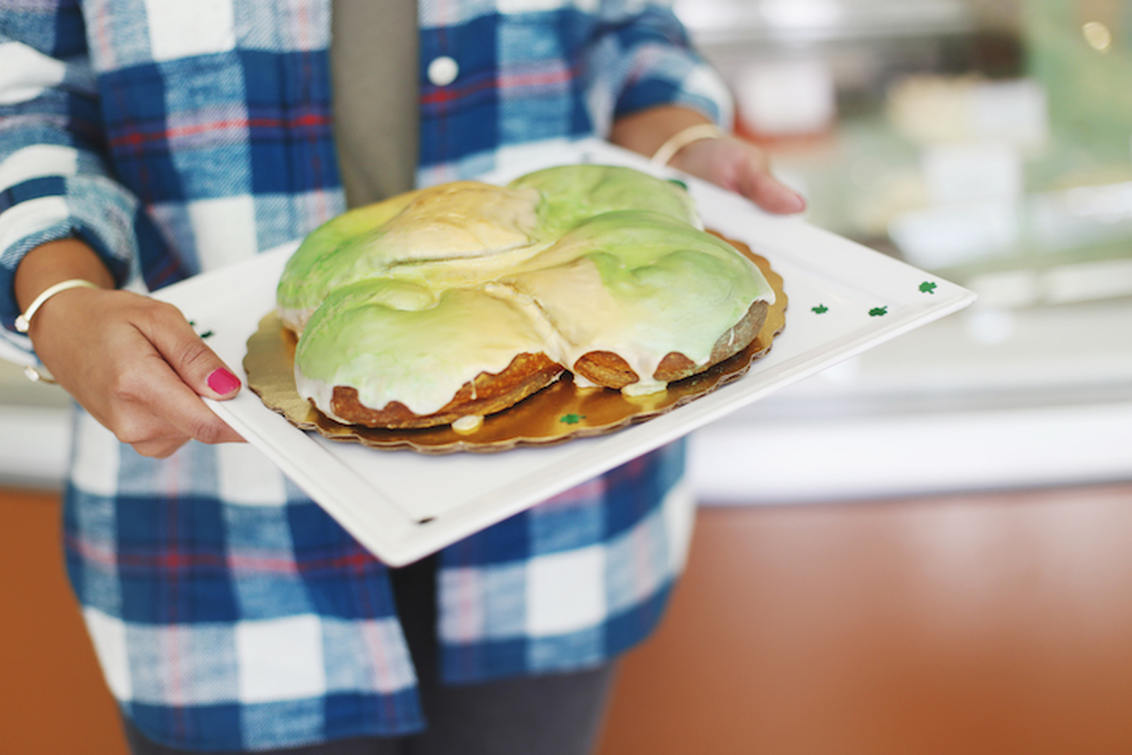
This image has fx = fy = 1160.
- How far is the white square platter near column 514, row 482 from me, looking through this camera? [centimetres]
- 58.1 cm
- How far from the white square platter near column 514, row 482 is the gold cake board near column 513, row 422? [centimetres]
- 5.8 cm
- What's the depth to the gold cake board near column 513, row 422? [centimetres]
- 63.1 cm
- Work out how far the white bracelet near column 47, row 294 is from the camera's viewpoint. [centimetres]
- 70.2 cm
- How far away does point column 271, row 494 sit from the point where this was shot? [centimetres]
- 82.0 cm
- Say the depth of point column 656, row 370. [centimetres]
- 64.4 cm
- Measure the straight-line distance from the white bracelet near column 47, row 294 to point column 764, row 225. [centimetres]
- 46.3 cm
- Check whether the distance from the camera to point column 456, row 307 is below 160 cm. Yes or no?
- yes
